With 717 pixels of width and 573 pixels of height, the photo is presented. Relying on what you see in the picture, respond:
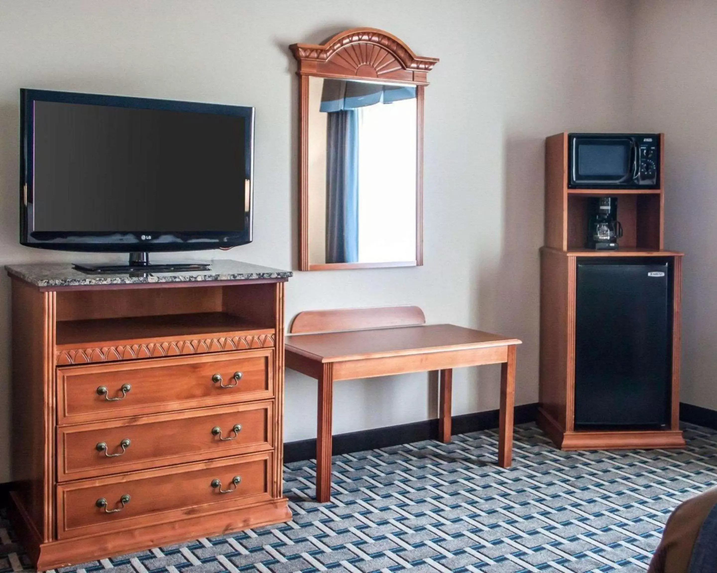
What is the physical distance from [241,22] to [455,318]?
1.54m

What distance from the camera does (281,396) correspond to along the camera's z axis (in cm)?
255

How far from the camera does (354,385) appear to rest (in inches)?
128

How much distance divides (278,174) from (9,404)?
124 centimetres

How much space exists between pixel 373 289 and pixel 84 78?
137cm

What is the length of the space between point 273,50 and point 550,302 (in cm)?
165

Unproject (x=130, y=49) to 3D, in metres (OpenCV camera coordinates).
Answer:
(-0.78, -0.81, 2.67)

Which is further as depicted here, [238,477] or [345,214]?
[345,214]

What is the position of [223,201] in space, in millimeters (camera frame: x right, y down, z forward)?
(-458, -290, 2666)

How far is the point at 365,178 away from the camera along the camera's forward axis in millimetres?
3166

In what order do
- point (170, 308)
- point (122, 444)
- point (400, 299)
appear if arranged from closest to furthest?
point (122, 444)
point (170, 308)
point (400, 299)

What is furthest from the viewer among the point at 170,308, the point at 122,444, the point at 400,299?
the point at 400,299

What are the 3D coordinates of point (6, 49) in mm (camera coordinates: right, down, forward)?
(-1106, -745, 2471)

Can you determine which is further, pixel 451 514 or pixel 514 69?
pixel 514 69

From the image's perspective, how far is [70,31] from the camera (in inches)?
101

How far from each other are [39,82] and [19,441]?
3.76 ft

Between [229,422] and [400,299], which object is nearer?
[229,422]

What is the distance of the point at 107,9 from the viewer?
2.63 metres

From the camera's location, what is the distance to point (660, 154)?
343 cm

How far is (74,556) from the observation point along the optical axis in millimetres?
2217

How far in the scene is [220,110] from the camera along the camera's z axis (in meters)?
2.62

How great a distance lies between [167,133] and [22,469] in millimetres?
1150

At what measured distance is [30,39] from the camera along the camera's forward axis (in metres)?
2.50
